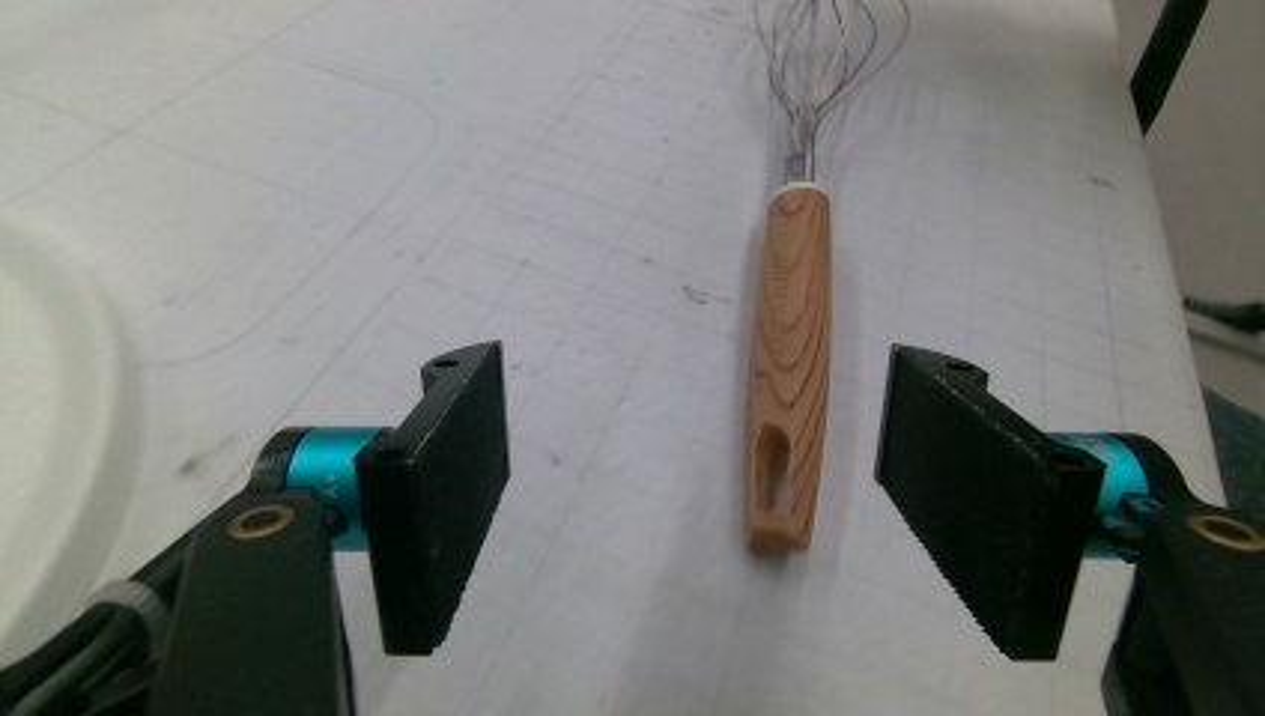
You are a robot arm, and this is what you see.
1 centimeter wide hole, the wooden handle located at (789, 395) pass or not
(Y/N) N.
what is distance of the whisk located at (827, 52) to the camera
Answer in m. 0.323 meters.
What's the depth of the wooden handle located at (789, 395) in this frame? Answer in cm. 16.8 centimeters.
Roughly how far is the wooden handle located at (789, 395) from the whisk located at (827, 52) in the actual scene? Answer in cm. 23.2 centimeters.
